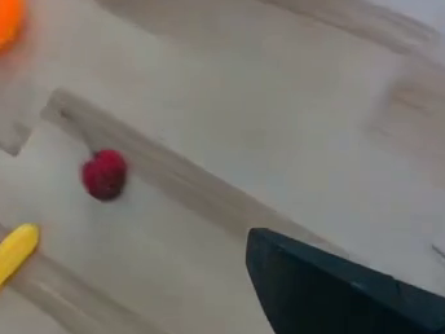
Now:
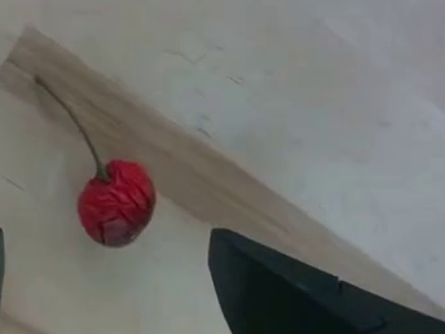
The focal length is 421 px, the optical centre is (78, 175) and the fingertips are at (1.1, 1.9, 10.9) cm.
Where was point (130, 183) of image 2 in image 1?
[107, 160]
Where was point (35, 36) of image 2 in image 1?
[62, 91]
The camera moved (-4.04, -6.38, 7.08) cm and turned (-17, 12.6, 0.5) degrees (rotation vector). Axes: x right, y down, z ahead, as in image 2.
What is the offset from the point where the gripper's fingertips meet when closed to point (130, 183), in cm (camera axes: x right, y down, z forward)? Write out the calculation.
Same point in image 1: (107, 160)
Lens distortion: small
With the camera's turn undone = (107, 160) rotated by (17, -12.6, -0.5) degrees = (11, 29)
Disparity in y = 29 − 183 = -154 px
Pixels from centre = 29 − 175 = -146 px
Depth = (focal length × move down − pixels from centre × move ahead) / disparity = (421 × (-6.38) − (-146) × 7.08) / (-154) = (-2685.98 − (-1033.68)) / (-154) = -1652.3 / (-154) = 10.7 cm
Right of the camera = (x − centre x) × depth / focal length = (130 − 78) × 10.7 / 421 = 1.3 cm
Down from the camera = (y − centre y) × depth / focal length = (183 − 175) × 10.7 / 421 = 0.2 cm
From the fingertips = (right, down, depth) − fingertips = (1.3, 0.2, 10.7) − (1.1, 1.9, 10.9) = (0.2, -1.7, -0.2) cm
Between the fingers? maybe
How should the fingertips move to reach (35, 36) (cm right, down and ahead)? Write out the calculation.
Same point in image 1: (62, 91)
Lens distortion: small
With the camera's turn undone = (62, 91) rotated by (17, -12.6, -0.5) degrees = (-43, -57)
Disparity in y = -57 − 36 = -93 px
Pixels from centre = -57 − 175 = -232 px
Depth = (focal length × move down − pixels from centre × move ahead) / disparity = (421 × (-6.38) − (-232) × 7.08) / (-93) = (-2685.98 − (-1642.56)) / (-93) = -1043.42 / (-93) = 11.2 cm
Right of the camera = (x − centre x) × depth / focal length = (35 − 78) × 11.2 / 421 = -1.1 cm
Down from the camera = (y − centre y) × depth / focal length = (36 − 175) × 11.2 / 421 = -3.7 cm
From the fingertips = (right, down, depth) − fingertips = (-1.1, -3.7, 11.2) − (1.1, 1.9, 10.9) = (-2.2, -5.6, 0.3) cm
Between the fingers? no
